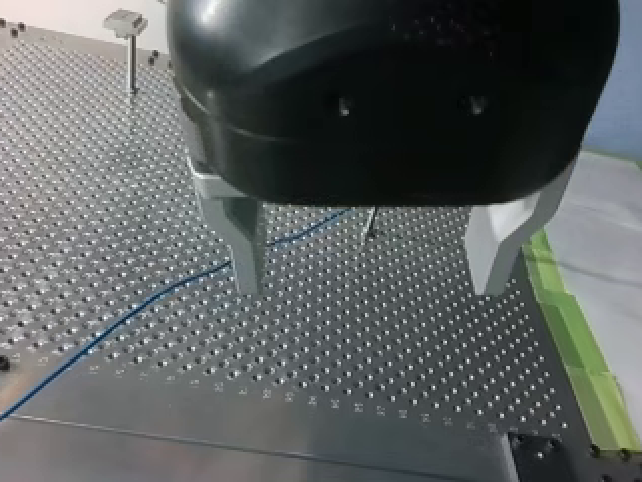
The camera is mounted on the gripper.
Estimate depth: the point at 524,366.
60.0 centimetres
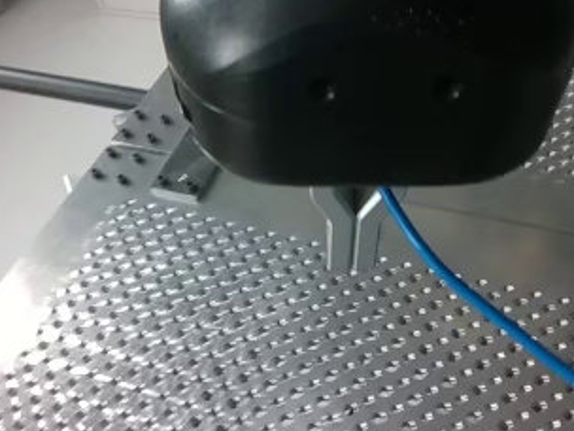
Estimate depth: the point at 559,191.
49.9 centimetres
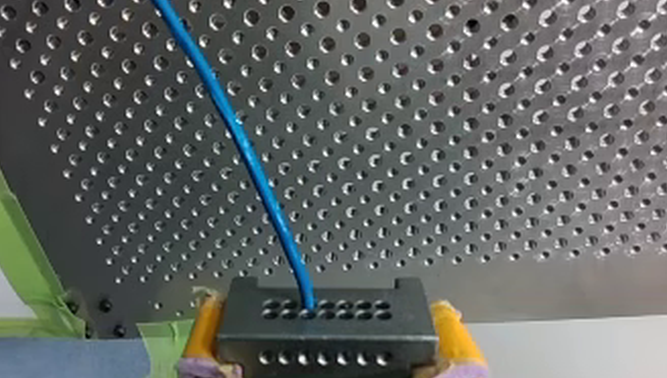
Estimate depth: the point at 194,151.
39.6 centimetres
